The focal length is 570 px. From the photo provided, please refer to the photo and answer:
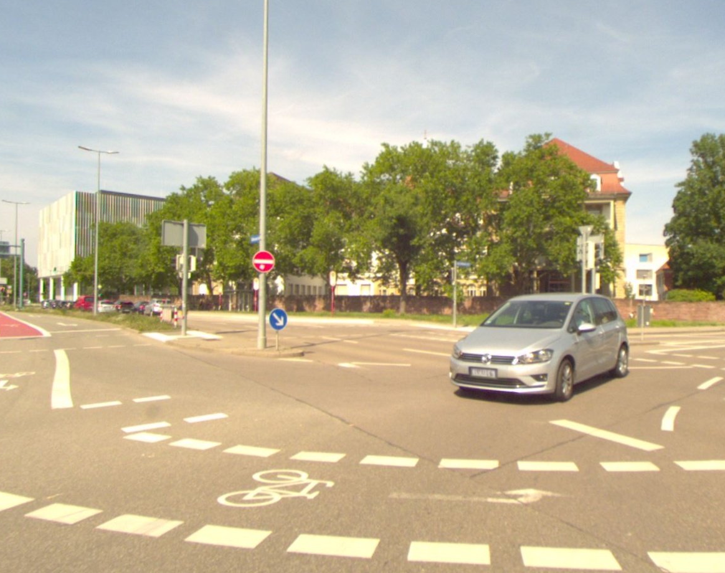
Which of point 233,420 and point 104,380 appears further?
point 104,380

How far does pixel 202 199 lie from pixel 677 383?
246ft

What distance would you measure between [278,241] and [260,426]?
63.2 m

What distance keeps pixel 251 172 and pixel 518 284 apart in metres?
36.1

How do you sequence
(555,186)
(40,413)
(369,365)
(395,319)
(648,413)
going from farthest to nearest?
1. (555,186)
2. (395,319)
3. (369,365)
4. (40,413)
5. (648,413)

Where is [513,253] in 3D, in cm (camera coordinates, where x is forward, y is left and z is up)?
(5679, -1584, 332)

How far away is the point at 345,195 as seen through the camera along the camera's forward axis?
209ft

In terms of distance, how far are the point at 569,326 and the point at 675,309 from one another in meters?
52.8

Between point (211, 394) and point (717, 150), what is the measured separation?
2784 inches

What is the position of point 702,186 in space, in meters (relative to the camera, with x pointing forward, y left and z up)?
(61.66, -39.64, 11.56)

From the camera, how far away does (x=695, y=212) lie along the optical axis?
221 ft

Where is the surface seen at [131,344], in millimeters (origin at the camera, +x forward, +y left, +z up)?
(20828, 7859, -2053)

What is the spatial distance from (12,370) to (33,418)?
6859mm

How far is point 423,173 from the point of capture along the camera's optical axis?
193 feet

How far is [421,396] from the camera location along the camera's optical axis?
30.3 feet

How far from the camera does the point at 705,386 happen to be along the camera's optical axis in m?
9.29

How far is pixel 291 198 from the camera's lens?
63.8 metres

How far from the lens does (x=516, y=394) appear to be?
27.9 ft

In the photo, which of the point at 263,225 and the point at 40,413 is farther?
the point at 263,225

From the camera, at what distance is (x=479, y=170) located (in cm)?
5681

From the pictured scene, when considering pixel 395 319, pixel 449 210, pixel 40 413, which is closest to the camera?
pixel 40 413

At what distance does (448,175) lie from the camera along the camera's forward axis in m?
56.3
